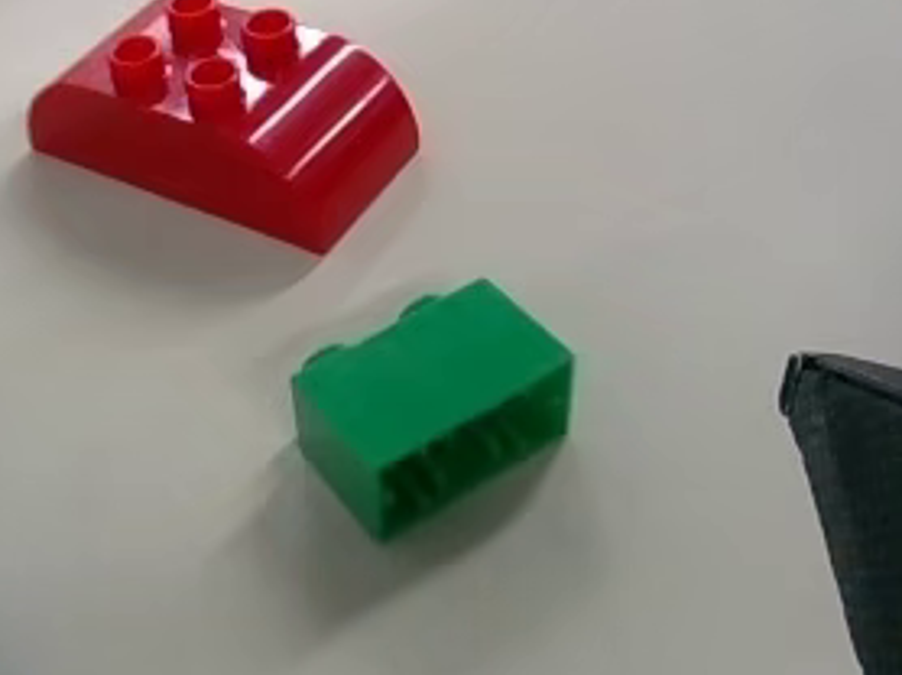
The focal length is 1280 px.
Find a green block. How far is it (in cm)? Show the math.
Position in the image: (420, 410)
Opposite edges: (315, 467), (546, 334)
Size in pixels = √((546 − 315)² + (467 − 334)²) = 267 px
True size ≈ 3.5 cm
Depth = focal length × true size / size in pixels = 1280 × 3.5 / 267 = 16.8 cm
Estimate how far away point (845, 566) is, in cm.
9.3
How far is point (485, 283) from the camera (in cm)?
17.7
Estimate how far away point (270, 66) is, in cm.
21.6
